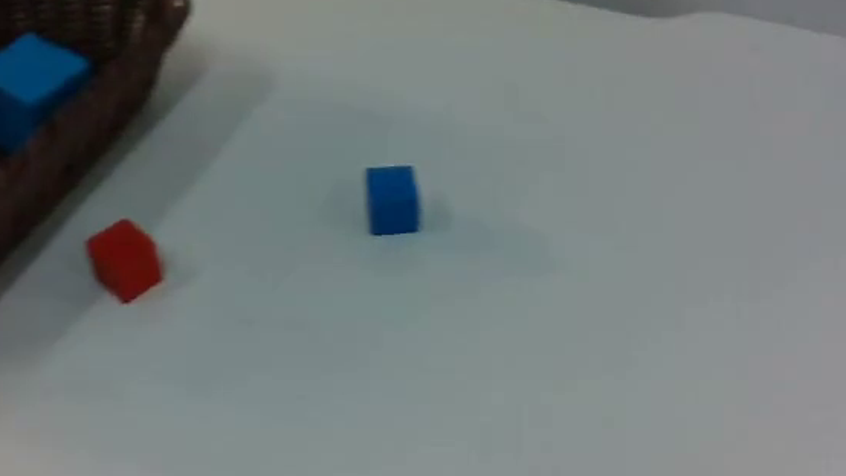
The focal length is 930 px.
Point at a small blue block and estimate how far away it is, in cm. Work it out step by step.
Pixel: (391, 200)
Endpoints: (391, 167), (395, 234)
Size in the image = √((395 - 391)² + (234 - 167)²) = 67 px
Actual size ≈ 3.9 cm
Distance = focal length · actual size / size in the image = 930 · 3.9 / 67 = 54.1 cm
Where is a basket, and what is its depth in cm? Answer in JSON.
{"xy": [158, 14], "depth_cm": 60.5}
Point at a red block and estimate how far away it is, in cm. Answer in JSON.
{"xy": [122, 261], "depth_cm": 50.0}
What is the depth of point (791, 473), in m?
0.443
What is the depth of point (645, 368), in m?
0.485
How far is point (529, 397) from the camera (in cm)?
47.3
